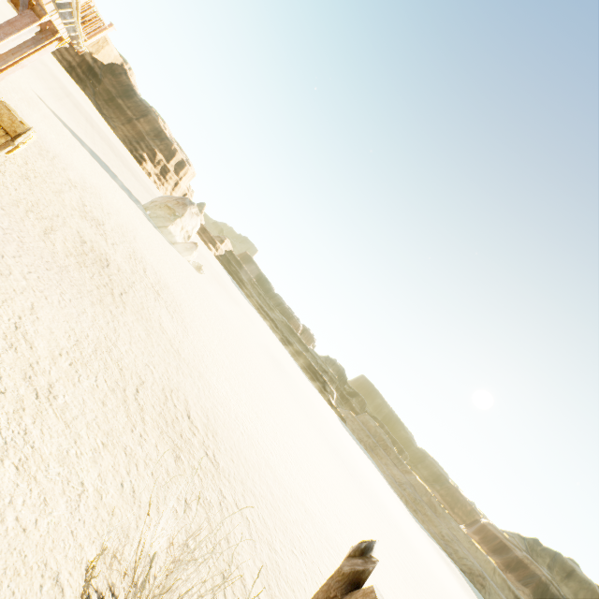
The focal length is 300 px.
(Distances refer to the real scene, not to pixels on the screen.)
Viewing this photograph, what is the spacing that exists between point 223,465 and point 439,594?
2742 cm

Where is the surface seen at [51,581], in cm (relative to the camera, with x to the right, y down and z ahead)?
(-207, 235, 249)

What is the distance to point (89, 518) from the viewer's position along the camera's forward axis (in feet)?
10.3

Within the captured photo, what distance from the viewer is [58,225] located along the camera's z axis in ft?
25.2

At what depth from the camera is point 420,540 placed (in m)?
45.8

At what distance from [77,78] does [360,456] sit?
113 m

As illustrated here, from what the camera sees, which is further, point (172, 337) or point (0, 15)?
point (0, 15)

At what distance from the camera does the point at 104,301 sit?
22.8 ft

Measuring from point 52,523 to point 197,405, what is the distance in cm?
480

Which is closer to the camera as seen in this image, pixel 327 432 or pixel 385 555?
pixel 385 555

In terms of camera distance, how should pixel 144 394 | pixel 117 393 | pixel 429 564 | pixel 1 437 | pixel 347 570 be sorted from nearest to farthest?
pixel 347 570
pixel 1 437
pixel 117 393
pixel 144 394
pixel 429 564

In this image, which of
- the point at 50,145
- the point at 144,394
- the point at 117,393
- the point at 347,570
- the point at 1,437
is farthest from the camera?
the point at 50,145

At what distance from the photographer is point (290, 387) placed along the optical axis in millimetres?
32250

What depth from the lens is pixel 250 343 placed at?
1081 inches

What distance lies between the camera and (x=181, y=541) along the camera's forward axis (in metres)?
4.02

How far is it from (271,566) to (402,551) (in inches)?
864

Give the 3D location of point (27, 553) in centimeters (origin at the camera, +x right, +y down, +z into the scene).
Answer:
(-226, 211, 249)

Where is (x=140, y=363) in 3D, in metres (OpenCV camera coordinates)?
(-3.42, 1.38, 6.46)

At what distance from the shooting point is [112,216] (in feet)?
45.1

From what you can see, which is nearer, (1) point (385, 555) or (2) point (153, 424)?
(2) point (153, 424)

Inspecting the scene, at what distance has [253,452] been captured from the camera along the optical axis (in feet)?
28.6

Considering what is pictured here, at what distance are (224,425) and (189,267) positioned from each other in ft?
68.3

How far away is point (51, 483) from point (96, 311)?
13.4 ft
